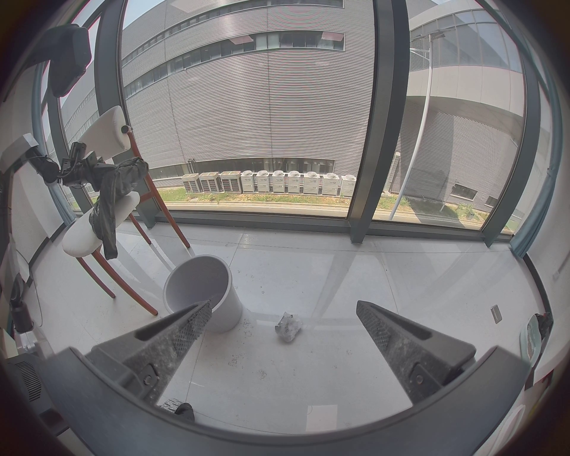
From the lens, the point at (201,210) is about 1.02 metres away.
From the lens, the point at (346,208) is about 0.91 metres away.
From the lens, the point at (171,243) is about 0.85 metres away.
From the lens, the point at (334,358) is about 0.43 metres away.
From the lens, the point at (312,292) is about 0.63 metres away.
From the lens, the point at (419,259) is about 0.72 metres away.
